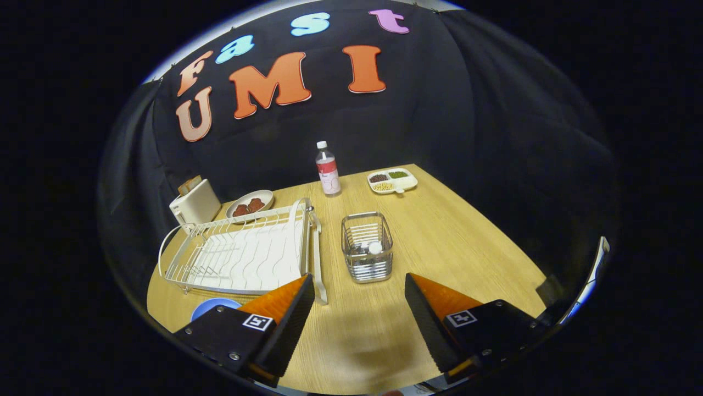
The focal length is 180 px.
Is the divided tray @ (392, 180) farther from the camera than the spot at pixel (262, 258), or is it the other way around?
The divided tray @ (392, 180) is more distant.
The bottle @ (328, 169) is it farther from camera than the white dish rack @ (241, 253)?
Yep.
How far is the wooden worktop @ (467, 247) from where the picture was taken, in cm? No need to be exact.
The wooden worktop @ (467, 247) sits about 28 centimetres away.
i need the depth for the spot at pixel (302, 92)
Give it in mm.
Close to 523 millimetres.
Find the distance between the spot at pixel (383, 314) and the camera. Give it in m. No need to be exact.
It's 0.20 metres away.
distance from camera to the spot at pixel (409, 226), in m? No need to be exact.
The camera is 0.37 metres from the spot at pixel (409, 226).
